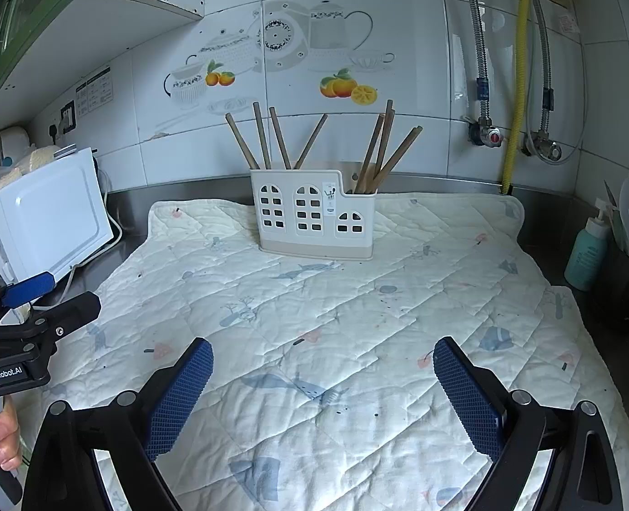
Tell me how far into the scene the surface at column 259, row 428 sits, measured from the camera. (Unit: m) 0.201 m or so.
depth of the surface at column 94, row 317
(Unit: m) Somewhere near 0.135 m.
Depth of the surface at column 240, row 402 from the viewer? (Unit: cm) The camera is 22.5 cm from the surface at column 240, row 402.
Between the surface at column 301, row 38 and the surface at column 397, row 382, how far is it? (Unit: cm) Estimated: 53.7 cm.
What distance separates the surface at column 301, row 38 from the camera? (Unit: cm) That's 38.8 cm.
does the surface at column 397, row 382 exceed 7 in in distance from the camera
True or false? true
